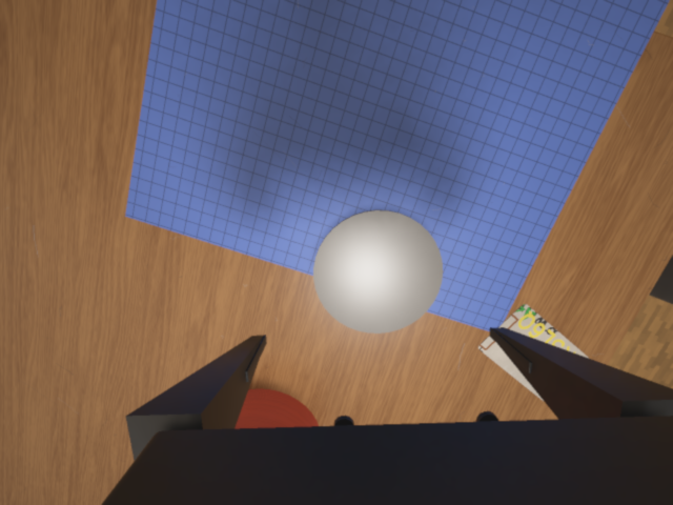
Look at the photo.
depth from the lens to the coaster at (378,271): 241 millimetres.
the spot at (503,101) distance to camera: 212 millimetres.
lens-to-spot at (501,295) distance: 248 millimetres.
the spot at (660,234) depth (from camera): 232 millimetres.
